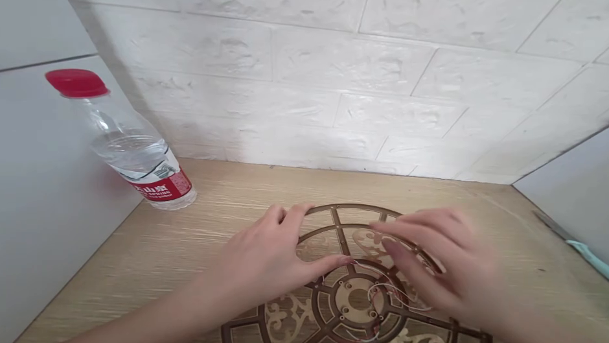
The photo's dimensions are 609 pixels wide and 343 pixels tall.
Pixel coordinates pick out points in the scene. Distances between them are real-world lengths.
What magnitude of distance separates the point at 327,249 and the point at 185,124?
36.2 centimetres

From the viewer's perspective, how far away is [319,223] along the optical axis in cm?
30.3

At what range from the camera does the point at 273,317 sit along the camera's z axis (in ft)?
0.571

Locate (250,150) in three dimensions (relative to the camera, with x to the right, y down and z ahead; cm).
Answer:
(-10.8, -5.5, 42.3)

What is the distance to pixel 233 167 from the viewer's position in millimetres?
429

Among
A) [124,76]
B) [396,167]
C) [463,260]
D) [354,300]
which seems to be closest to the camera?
[463,260]

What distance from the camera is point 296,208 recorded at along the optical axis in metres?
0.214

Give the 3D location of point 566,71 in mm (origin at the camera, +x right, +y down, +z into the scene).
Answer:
(350, -176, 279)

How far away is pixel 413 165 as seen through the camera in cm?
42.8

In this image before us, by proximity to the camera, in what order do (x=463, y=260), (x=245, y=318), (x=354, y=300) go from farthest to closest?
(x=354, y=300)
(x=245, y=318)
(x=463, y=260)

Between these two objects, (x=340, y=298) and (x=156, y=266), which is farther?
(x=156, y=266)

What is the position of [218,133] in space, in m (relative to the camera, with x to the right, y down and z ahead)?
(-0.157, -0.090, 0.394)

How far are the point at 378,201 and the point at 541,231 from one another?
28.1 cm

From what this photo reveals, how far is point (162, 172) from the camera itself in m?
0.253

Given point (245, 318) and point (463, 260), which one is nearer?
point (463, 260)

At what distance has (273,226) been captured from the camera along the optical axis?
194 mm

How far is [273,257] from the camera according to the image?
0.169m

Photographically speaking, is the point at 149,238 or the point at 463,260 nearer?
the point at 463,260

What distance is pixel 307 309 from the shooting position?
0.178 metres

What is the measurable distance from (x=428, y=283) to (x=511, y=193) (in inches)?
17.92

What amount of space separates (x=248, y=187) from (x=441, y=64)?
37.5 cm

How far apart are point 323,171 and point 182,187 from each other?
261 millimetres

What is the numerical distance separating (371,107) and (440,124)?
0.127 m
